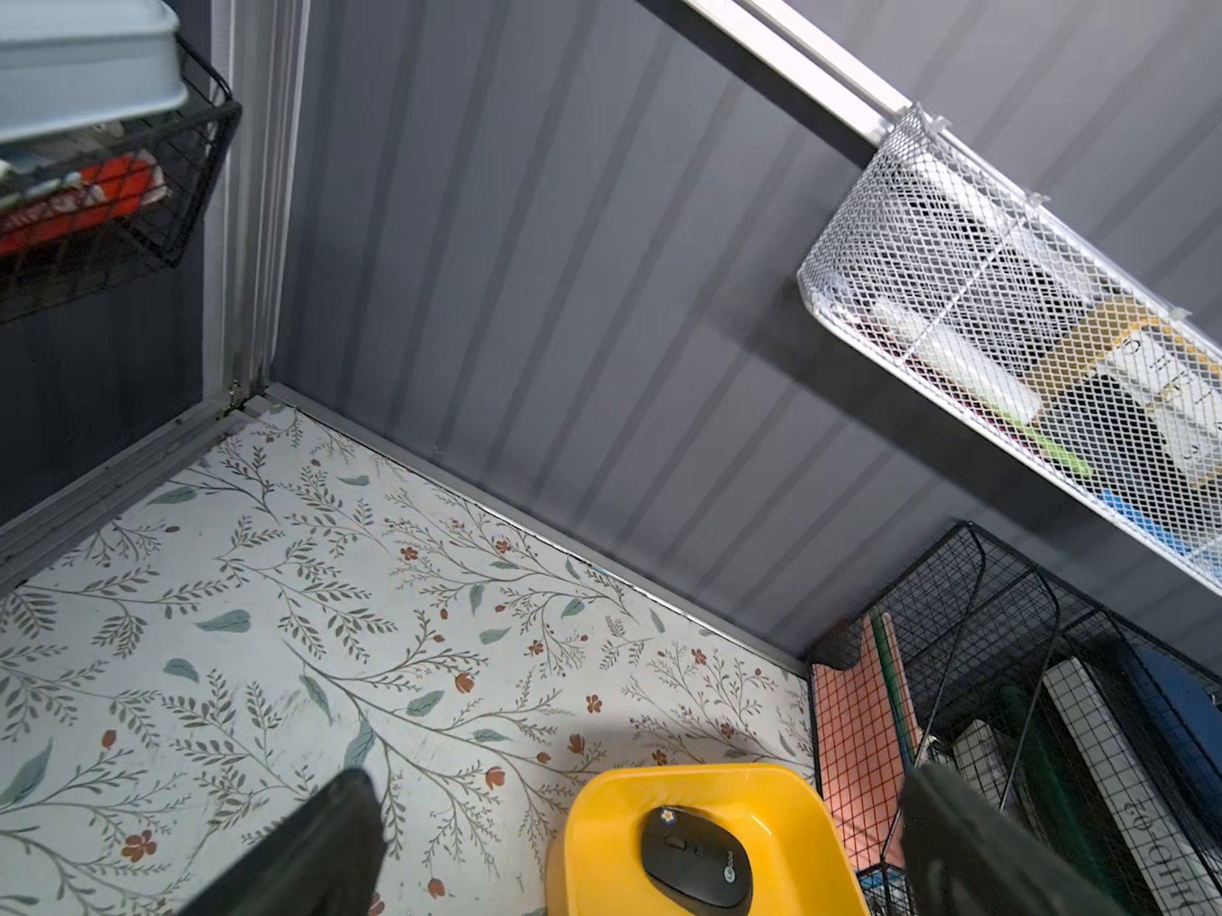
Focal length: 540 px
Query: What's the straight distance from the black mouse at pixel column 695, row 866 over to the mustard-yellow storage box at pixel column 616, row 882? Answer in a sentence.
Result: The estimated distance from the mustard-yellow storage box to the black mouse is 6.1 centimetres.
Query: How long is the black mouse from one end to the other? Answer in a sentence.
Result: The real-world length of the black mouse comes to approximately 9.1 centimetres.
